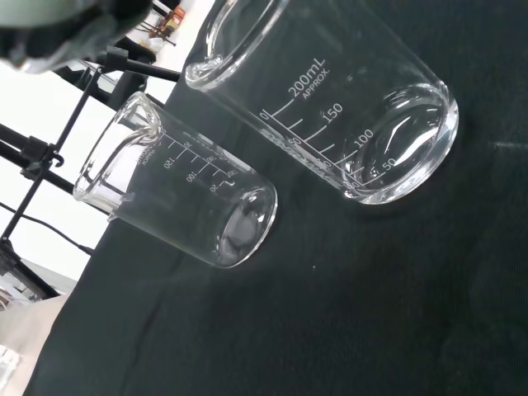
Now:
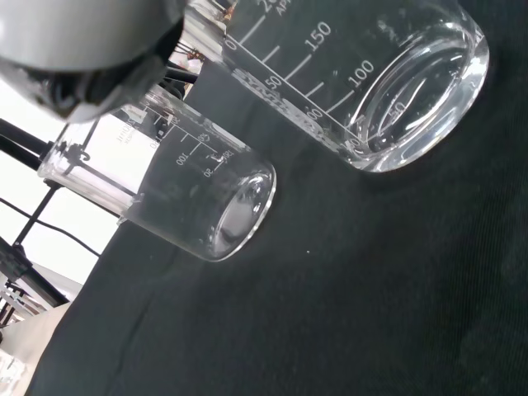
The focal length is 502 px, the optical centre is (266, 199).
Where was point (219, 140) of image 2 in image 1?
[226, 162]
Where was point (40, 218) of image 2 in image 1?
[25, 213]
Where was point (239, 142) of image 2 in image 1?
[244, 165]
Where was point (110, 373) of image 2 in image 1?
[126, 364]
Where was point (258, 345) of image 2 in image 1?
[275, 343]
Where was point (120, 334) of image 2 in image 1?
[130, 329]
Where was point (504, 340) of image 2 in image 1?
[472, 346]
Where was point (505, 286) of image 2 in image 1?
[472, 307]
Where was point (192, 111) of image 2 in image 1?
[205, 140]
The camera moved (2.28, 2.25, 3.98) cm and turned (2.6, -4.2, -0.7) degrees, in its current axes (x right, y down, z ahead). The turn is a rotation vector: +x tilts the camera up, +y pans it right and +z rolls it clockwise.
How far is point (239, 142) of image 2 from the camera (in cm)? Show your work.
In image 1: (244, 165)
Lens distortion: small
With the camera's turn undone = (244, 165) rotated by (-2.6, 4.2, 0.7) degrees = (281, 188)
Parallax in y = 188 - 142 = 46 px
Pixels from centre = 188 - 199 = -11 px
Depth = (focal length * move down - pixels from centre * move ahead) / parallax = (502 * 2.25 - (-11) * 3.98) / 46 = (1129.5 - (-43.78)) / 46 = 1173.28 / 46 = 25.5 cm
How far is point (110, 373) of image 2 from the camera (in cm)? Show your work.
In image 1: (126, 364)
Lens distortion: small
With the camera's turn undone = (126, 364) rotated by (-2.6, 4.2, 0.7) degrees = (161, 385)
Parallax in x = 161 - 110 = 51 px
Pixels from centre = 161 - 266 = -105 px
Depth = (focal length * move right - pixels from centre * move ahead) / parallax = (502 * 2.28 - (-105) * 3.98) / 51 = (1144.56 - (-417.9)) / 51 = 1562.46 / 51 = 30.6 cm
